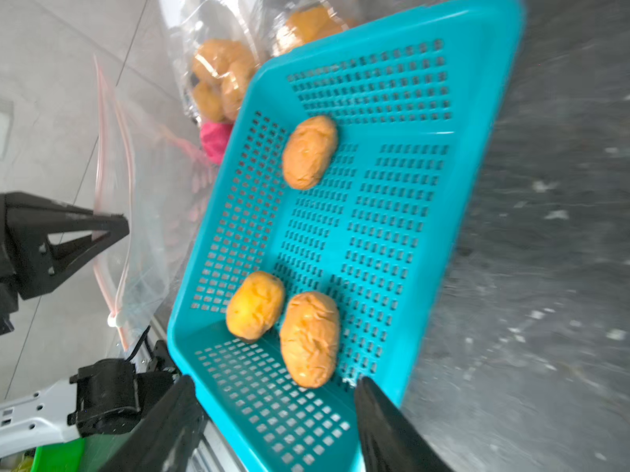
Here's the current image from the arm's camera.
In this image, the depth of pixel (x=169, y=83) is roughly 57.0 cm.
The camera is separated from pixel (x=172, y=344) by 29.5 cm.
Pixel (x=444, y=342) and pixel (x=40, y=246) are 33.3 cm apart.
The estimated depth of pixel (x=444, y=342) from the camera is 24.8 cm.
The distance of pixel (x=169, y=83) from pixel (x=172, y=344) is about 55.3 cm.
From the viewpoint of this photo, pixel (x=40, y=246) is 16.9 cm away.
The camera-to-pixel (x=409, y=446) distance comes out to 6.6 cm.
